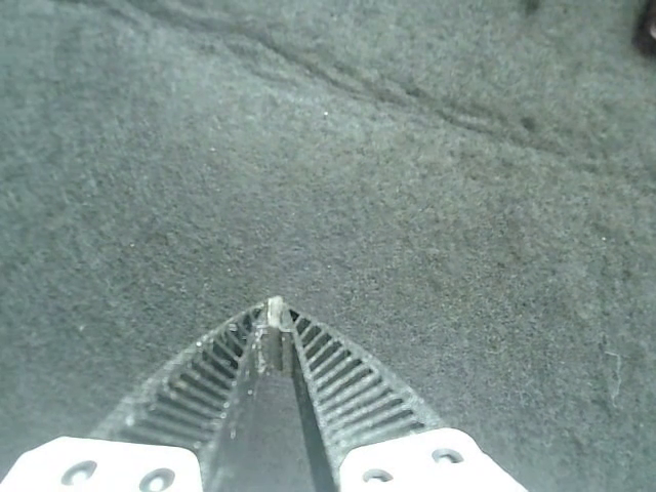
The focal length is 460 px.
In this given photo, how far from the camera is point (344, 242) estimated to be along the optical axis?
16.1cm

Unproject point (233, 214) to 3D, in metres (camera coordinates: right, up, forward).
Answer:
(-0.029, 0.009, 0.156)

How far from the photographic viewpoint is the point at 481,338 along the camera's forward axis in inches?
6.49

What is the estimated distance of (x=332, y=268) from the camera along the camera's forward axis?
0.523 ft

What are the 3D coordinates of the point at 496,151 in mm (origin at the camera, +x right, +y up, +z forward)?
(66, 34, 174)

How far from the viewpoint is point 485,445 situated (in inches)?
6.30

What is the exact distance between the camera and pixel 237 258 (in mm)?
155

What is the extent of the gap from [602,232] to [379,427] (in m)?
0.14

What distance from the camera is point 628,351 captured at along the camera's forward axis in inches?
6.74

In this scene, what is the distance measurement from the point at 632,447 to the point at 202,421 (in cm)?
16.0

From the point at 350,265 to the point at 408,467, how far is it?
0.297 feet

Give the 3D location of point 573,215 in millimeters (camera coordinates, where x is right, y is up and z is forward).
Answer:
(96, 10, 176)

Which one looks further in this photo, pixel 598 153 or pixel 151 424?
pixel 598 153

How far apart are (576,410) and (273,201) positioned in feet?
0.43

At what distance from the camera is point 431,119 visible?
17.1 centimetres

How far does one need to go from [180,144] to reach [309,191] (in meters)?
0.05

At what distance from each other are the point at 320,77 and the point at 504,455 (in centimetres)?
14.6

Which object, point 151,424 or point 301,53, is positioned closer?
point 151,424

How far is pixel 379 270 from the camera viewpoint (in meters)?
0.16

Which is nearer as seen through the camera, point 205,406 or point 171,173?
point 205,406

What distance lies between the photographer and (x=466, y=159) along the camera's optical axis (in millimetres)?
172
